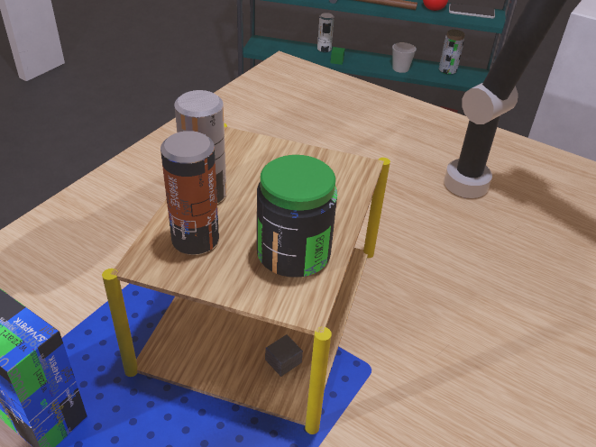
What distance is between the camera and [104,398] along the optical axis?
75.2 centimetres

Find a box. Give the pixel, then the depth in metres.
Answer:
(20, 369), 0.600 metres

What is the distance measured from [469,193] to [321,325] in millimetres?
527

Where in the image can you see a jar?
[296, 215]

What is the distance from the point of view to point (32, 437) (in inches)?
26.59

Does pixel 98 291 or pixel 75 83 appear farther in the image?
pixel 75 83

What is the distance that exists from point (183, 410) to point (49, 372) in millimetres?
174

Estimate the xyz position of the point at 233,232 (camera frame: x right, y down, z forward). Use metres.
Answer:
(-0.075, 0.010, 0.720)

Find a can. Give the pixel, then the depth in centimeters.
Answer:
(191, 191), 62.4 centimeters

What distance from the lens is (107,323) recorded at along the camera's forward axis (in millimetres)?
834

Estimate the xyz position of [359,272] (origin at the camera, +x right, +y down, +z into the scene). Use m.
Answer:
(0.090, 0.072, 0.916)

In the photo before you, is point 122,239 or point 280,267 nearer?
point 280,267

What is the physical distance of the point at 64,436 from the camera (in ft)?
2.330

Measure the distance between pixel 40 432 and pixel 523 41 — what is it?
30.81 inches

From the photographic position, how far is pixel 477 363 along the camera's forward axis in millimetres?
815

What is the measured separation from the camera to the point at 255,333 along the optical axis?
825mm

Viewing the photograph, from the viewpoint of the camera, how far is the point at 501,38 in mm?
2012

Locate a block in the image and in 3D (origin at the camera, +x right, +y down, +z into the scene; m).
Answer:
(283, 355), at (-0.018, 0.162, 0.769)

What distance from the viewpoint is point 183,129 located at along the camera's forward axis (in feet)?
2.217

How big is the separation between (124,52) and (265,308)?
2385 mm

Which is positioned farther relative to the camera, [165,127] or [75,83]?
[75,83]
